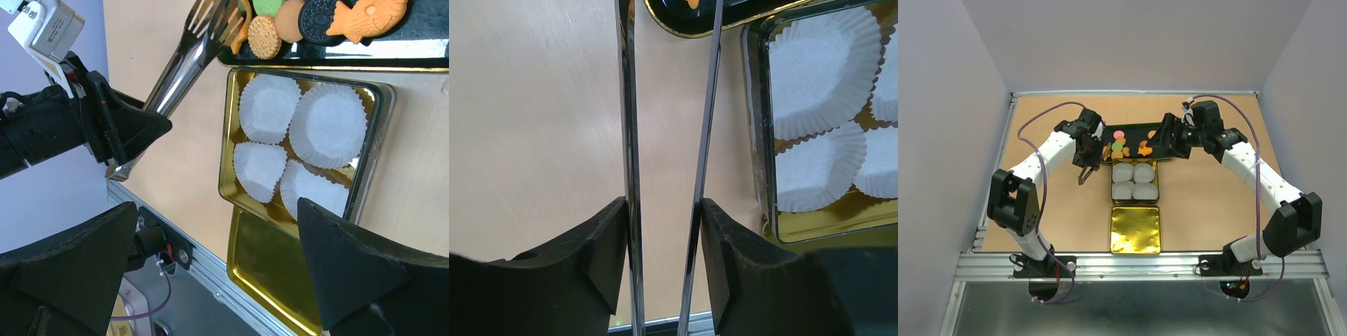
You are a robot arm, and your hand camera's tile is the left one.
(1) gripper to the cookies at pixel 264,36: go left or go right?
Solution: Right
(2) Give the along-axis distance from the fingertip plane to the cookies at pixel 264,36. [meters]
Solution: 0.236 m
